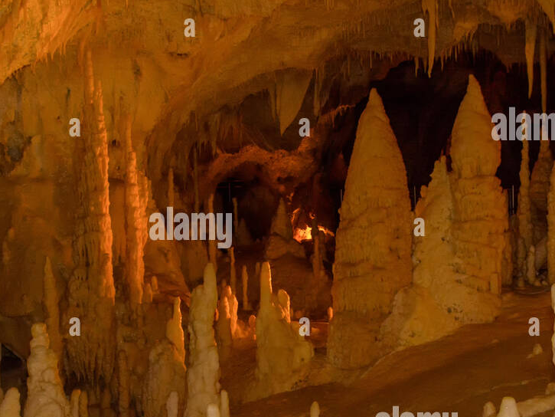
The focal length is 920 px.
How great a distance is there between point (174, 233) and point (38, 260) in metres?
5.74

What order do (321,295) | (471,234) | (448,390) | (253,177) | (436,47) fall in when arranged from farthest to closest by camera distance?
(253,177) → (321,295) → (436,47) → (471,234) → (448,390)

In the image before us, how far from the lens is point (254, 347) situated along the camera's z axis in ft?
52.0

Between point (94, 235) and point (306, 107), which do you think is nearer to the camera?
point (94, 235)

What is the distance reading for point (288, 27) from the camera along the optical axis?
1675 cm

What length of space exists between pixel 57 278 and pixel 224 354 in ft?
11.0

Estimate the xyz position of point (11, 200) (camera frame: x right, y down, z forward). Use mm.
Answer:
(-4832, -157, 16406)

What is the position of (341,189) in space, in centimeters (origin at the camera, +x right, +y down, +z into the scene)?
(194, -56, 2839)

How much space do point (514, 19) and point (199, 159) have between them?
11.3 metres

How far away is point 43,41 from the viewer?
12.3m

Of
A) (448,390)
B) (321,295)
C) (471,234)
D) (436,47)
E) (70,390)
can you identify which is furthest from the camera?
(321,295)

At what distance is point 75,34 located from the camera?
14298mm

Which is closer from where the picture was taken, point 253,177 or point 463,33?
point 463,33

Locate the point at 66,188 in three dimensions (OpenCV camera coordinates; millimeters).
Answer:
(-3923, -371, 16851)

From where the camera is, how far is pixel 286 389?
12995mm

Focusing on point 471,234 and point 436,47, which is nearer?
point 471,234

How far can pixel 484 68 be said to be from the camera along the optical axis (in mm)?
25300

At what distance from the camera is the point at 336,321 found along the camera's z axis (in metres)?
13.3

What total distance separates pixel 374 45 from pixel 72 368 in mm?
8574

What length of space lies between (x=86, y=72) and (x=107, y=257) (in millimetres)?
3320

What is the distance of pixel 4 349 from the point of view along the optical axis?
58.0ft

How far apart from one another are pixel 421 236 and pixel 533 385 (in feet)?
10.0

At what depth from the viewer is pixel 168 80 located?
1758 cm
